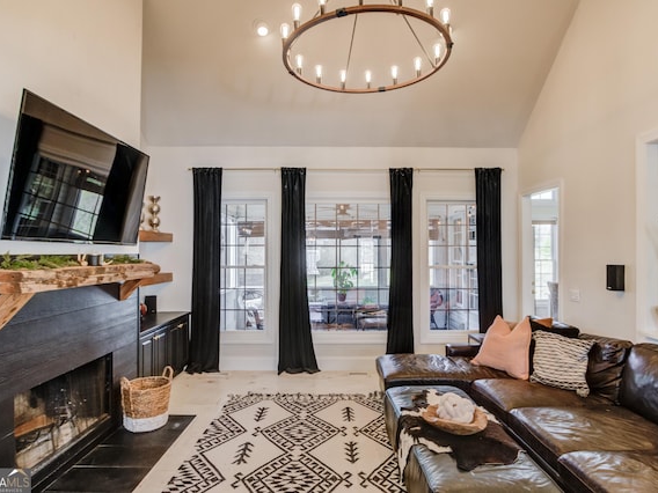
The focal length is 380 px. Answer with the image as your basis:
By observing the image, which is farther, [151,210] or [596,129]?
[151,210]

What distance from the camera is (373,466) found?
2.64 meters

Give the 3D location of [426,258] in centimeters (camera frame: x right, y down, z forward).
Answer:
(127, 16, 489)

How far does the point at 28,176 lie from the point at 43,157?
0.14 metres

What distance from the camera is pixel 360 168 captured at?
16.0ft

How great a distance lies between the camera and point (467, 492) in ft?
5.60

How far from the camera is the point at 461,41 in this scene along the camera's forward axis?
12.2 ft

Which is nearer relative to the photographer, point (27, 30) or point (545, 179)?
point (27, 30)

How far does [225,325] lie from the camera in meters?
4.95

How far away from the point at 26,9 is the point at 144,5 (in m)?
1.44

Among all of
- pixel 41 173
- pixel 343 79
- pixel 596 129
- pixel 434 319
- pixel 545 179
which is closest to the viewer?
pixel 41 173

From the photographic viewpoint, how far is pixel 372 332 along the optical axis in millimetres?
4897

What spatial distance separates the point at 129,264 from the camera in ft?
9.19

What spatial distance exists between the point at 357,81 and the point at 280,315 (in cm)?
287

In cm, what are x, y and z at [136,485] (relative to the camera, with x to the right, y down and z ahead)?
(-121, 150, 237)

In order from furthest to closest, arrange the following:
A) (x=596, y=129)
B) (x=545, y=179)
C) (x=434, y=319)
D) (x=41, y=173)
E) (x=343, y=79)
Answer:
(x=434, y=319) → (x=545, y=179) → (x=596, y=129) → (x=343, y=79) → (x=41, y=173)

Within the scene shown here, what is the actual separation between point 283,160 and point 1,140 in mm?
3136

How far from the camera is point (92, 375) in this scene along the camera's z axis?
2.95m

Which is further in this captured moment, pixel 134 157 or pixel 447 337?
pixel 447 337

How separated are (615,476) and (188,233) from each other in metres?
4.59

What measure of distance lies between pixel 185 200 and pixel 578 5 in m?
4.68

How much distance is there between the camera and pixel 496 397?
2.85 metres

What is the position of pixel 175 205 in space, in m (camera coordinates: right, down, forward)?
(-1.98, -0.53, 4.87)
